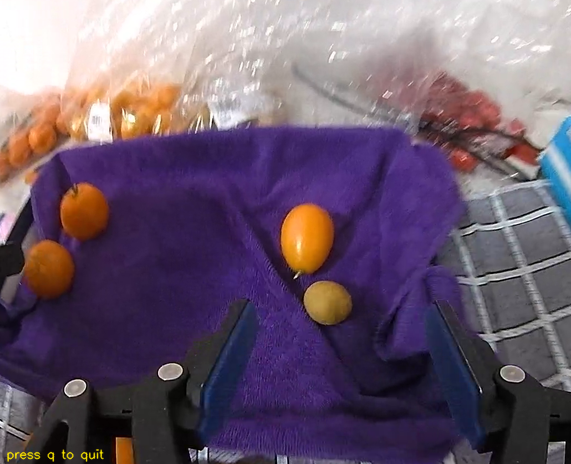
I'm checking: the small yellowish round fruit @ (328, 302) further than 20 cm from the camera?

no

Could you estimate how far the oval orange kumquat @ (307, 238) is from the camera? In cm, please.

About 19.2 cm from the camera.

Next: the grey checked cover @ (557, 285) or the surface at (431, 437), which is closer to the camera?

The surface at (431, 437), I think.

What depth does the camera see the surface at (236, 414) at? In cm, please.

15.8 cm, roughly.

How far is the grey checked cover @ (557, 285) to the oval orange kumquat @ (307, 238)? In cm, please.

Close to 16.4 cm.

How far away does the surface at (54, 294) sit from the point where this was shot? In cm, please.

That's 20.3 cm.

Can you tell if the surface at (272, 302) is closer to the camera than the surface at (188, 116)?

yes

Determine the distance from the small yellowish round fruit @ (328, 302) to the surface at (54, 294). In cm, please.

Around 19.4 cm.

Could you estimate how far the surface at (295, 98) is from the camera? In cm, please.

26.5 cm, roughly.

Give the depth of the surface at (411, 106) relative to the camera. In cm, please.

About 23.9 cm from the camera.

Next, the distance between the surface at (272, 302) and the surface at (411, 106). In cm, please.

Approximately 17.8 cm.

